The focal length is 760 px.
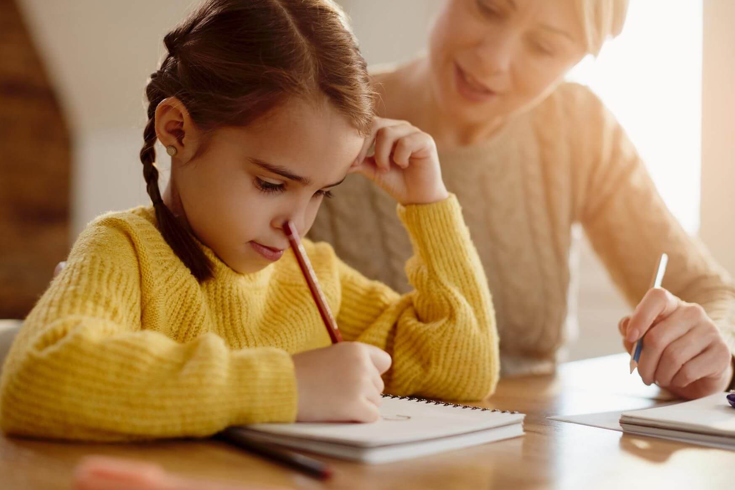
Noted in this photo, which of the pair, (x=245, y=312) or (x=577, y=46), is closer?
(x=245, y=312)

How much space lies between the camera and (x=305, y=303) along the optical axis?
1054 millimetres

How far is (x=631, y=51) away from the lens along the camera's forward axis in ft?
7.89

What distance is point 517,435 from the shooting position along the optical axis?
758mm

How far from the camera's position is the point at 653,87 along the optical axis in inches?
94.4

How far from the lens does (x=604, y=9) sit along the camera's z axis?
4.45 feet

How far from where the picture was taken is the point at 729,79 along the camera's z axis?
2211 mm

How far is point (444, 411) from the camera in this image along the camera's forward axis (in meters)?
0.78

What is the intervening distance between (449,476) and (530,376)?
0.75m

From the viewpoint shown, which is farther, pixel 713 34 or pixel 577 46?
pixel 713 34

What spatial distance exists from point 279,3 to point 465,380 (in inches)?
21.3

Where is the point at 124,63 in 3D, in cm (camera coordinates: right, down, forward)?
(-71, -53, 222)

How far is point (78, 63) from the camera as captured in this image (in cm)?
225

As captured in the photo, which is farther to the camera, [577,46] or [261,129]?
[577,46]

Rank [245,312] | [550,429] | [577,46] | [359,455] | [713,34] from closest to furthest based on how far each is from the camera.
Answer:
[359,455] → [550,429] → [245,312] → [577,46] → [713,34]

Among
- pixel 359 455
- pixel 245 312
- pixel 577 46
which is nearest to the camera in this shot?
pixel 359 455

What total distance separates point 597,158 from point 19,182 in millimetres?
1972

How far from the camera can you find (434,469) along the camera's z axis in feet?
1.96

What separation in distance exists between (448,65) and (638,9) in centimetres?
126

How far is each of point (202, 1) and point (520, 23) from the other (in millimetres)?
576

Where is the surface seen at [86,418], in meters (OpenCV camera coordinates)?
(-0.23, 0.14, 0.62)

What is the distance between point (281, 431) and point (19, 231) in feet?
7.64

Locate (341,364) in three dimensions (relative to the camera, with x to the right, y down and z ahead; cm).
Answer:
(-2, 11, 70)
